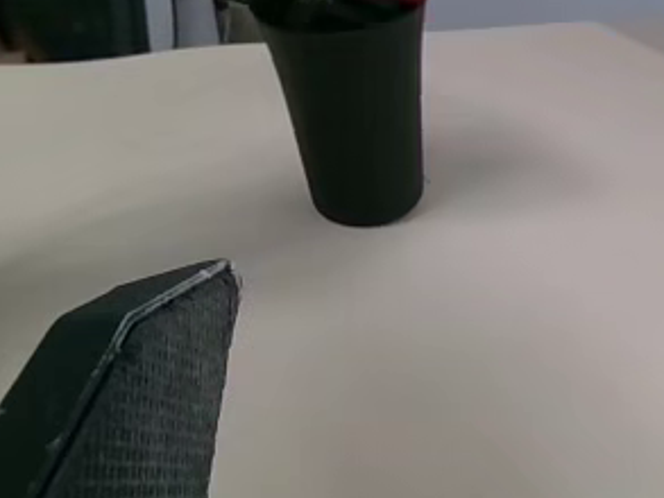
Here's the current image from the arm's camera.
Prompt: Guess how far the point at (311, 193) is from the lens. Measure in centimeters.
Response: about 46.8cm

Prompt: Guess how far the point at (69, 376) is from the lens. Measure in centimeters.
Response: about 7.1cm

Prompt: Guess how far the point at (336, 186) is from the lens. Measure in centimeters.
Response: about 44.5cm

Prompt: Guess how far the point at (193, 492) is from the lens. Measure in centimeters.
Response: about 8.8cm

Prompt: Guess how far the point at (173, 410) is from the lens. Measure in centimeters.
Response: about 8.4cm

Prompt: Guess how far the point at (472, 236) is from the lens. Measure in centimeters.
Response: about 43.8cm

